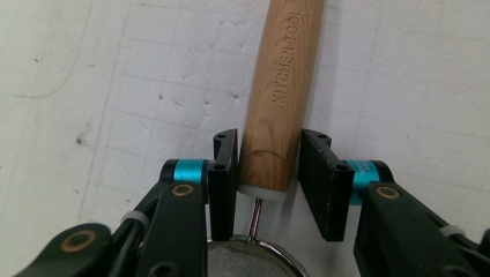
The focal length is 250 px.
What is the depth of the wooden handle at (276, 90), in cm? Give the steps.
True size ≈ 2.0 cm
Endpoints: (252, 86), (306, 97)
Size in pixels = √((306 − 252)² + (97 − 86)²) = 55 px
Depth = focal length × true size / size in pixels = 250 × 2.0 / 55 = 9.1 cm
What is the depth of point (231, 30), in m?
0.123
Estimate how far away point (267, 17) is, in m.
0.095
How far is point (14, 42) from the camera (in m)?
0.151
